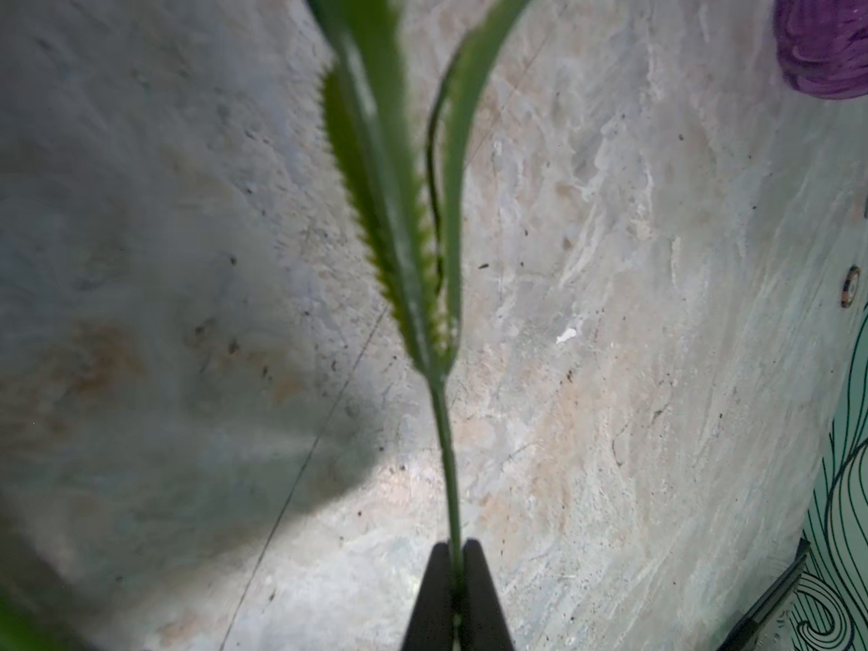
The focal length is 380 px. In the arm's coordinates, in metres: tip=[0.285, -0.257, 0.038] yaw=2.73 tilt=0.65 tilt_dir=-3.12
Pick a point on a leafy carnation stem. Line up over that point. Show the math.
Leafy carnation stem: pixel (454, 485)
Spot straight below the gripper: (402, 492)
Error right in the image ≈ 0.015 m
Error up in the image ≈ 0.001 m
Image right, in the arm's axes = (cos(yaw), sin(yaw)) = (cos(2.73), sin(2.73)) = (-0.916, 0.400)
Image up, in the arm's axes = (-sin(yaw), cos(yaw)) = (-0.400, -0.916)
Move = error right · image right + error up · image up = 0.015 · (-0.916, 0.400) + 0.001 · (-0.400, -0.916) = (-0.014, 0.005) m
New position = tip + move = (0.285, -0.257) + (-0.014, 0.005) = (0.271, -0.252) m
Distance to move = √((-0.014)² + 0.005²) = 0.015 m
Lined up to begin with (within 0.02 m)? 0.015 < 0.02, so yes
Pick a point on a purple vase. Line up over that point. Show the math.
Purple vase: pixel (854, 47)
Spot straight below the gripper: (402, 492)
Error right in the image ≈ 0.231 m
Error up in the image ≈ 0.161 m
Image right, in the arm's axes = (cos(yaw), sin(yaw)) = (cos(2.73), sin(2.73)) = (-0.916, 0.400)
Image up, in the arm's axes = (-sin(yaw), cos(yaw)) = (-0.400, -0.916)
Move = error right · image right + error up · image up = 0.231 · (-0.916, 0.400) + 0.161 · (-0.400, -0.916) = (-0.276, -0.055) m
New position = tip + move = (0.285, -0.257) + (-0.276, -0.055) = (0.009, -0.312) m
Distance to move = √((-0.276)² + (-0.055)²) = 0.281 m
Lined up to begin with (within 0.02 m)? 0.281 ≥ 0.02, so no
